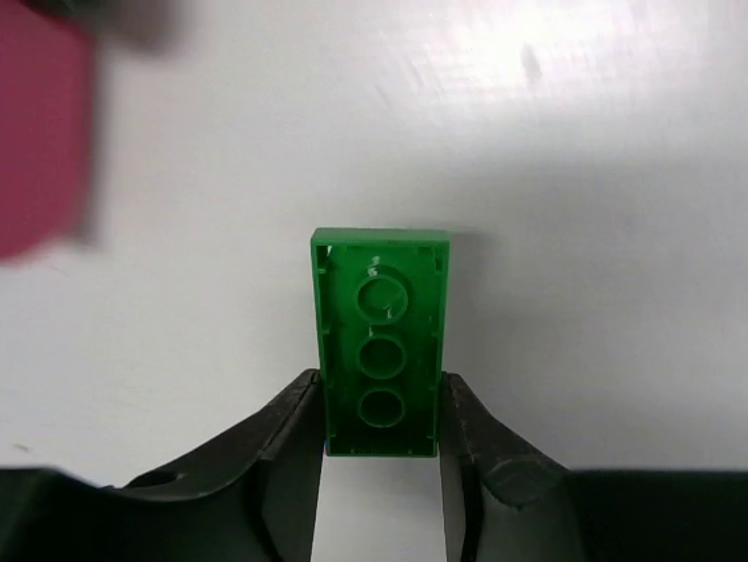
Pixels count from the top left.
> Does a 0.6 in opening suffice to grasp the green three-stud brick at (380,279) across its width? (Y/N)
N
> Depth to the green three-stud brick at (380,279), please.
4.7 in, roughly.
